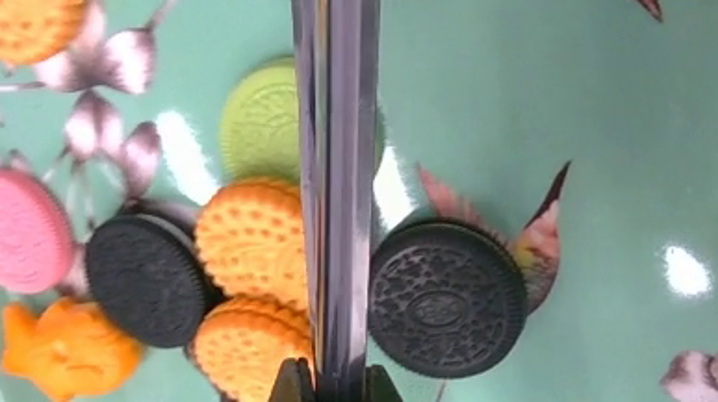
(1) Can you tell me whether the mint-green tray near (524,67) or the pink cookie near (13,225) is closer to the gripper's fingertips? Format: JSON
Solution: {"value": "mint-green tray"}
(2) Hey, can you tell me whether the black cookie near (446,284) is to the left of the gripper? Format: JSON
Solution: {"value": false}
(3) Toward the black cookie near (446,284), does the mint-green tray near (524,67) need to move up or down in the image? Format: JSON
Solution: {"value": "down"}
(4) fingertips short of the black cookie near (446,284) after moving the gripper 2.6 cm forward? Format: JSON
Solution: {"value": true}
